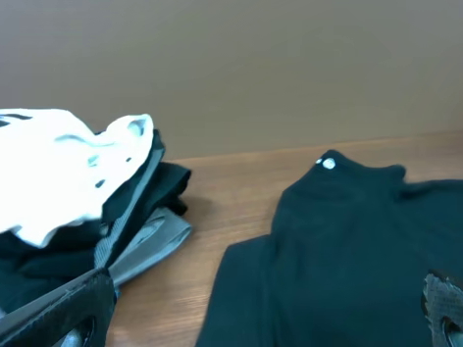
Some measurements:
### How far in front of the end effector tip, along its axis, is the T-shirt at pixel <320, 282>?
Still 6.8 in.

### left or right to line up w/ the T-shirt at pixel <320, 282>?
Easy: right.

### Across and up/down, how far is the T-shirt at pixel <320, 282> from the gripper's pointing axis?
It's 2.0 in to the right and 6.9 in down.

